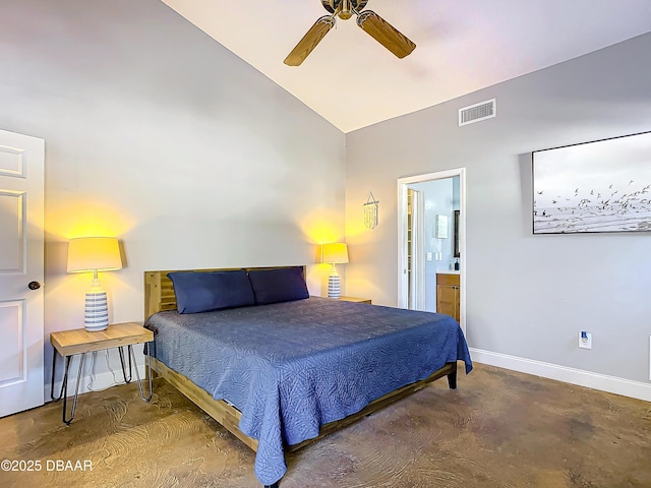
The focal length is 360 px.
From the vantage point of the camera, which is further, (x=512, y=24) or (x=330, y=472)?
(x=512, y=24)

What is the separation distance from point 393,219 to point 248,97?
7.19 ft

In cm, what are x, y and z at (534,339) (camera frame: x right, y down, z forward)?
(190, 86, 328)

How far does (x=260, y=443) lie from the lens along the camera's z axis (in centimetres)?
167

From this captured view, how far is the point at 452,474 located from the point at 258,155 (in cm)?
344

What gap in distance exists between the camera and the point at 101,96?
3012 mm

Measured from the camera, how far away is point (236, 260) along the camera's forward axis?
391 centimetres

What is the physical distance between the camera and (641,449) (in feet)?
6.70

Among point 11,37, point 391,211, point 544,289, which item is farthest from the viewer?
point 391,211

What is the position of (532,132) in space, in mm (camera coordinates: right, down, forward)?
(1880, -1012, 3285)

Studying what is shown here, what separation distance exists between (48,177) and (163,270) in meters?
1.14

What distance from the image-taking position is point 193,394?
244 cm

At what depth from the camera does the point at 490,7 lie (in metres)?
2.66

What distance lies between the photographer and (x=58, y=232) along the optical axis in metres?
2.80

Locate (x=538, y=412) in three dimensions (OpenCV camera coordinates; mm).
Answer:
(1489, 1176, 2527)

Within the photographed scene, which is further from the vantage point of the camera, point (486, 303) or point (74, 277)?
point (486, 303)

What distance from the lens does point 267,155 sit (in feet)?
13.7

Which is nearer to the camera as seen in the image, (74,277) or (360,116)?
(74,277)

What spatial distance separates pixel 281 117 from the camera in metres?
4.31

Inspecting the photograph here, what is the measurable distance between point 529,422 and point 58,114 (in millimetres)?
4068

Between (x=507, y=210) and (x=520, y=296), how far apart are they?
814 millimetres

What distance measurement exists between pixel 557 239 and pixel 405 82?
2110mm

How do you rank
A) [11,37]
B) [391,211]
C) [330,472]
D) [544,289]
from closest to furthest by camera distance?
[330,472], [11,37], [544,289], [391,211]
